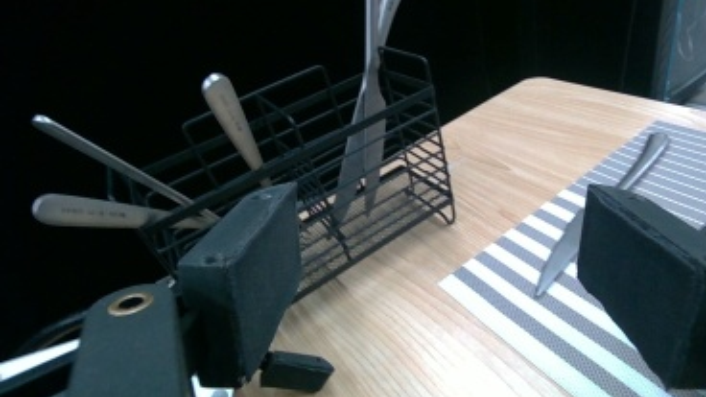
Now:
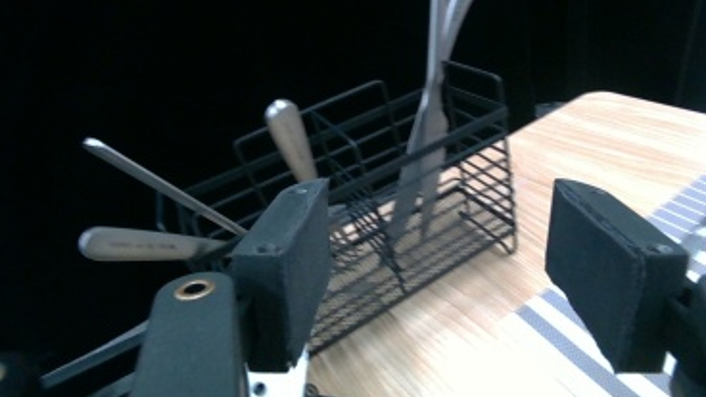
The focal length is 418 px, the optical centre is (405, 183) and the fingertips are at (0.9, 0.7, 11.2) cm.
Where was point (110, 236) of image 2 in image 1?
[61, 203]
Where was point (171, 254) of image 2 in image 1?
[122, 222]
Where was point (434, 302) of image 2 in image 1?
[378, 268]
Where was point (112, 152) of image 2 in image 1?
[61, 128]
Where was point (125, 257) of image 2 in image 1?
[77, 223]
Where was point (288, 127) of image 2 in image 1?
[223, 98]
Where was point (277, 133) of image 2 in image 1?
[213, 104]
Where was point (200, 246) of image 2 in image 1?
[150, 216]
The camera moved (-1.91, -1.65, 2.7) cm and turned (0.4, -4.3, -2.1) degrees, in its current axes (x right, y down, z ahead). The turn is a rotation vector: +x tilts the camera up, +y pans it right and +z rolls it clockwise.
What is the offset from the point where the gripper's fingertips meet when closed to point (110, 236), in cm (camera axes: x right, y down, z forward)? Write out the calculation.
Same point in image 1: (61, 203)
Lens distortion: small
Without the rotation = (61, 203) rotated by (-0.4, 4.3, 2.1) degrees = (110, 193)
Disparity in y = 193 - 236 = -43 px
Pixels from centre = 193 - 183 = 10 px
Depth = (focal length * move down - pixels from centre * move ahead) / disparity = (418 * (-1.65) - 10 * 2.7) / (-43) = (-689.7 - 27) / (-43) = -716.7 / (-43) = 16.7 cm
Right of the camera = (x - centre x) * depth / focal length = (110 - 405) * 16.7 / 418 = -11.8 cm
Down from the camera = (y - centre y) * depth / focal length = (236 - 183) * 16.7 / 418 = 2.1 cm
From the fingertips = (right, down, depth) - fingertips = (-11.8, 2.1, 16.7) - (0.9, 0.7, 11.2) = (-12.7, 1.4, 5.5) cm
Between the fingers? no
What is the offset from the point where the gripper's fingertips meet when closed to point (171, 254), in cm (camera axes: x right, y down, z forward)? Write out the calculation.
Same point in image 1: (122, 222)
Lens distortion: small
Without the rotation = (122, 222) rotated by (-0.4, 4.3, 2.1) degrees = (164, 214)
Disparity in y = 214 - 254 = -40 px
Pixels from centre = 214 - 183 = 31 px
Depth = (focal length * move down - pixels from centre * move ahead) / disparity = (418 * (-1.65) - 31 * 2.7) / (-40) = (-689.7 - 83.7) / (-40) = -773.4 / (-40) = 19.3 cm
Right of the camera = (x - centre x) * depth / focal length = (171 - 405) * 19.3 / 418 = -10.8 cm
Down from the camera = (y - centre y) * depth / focal length = (254 - 183) * 19.3 / 418 = 3.3 cm
From the fingertips = (right, down, depth) - fingertips = (-10.8, 3.3, 19.3) - (0.9, 0.7, 11.2) = (-11.7, 2.6, 8.1) cm
Between the fingers? no
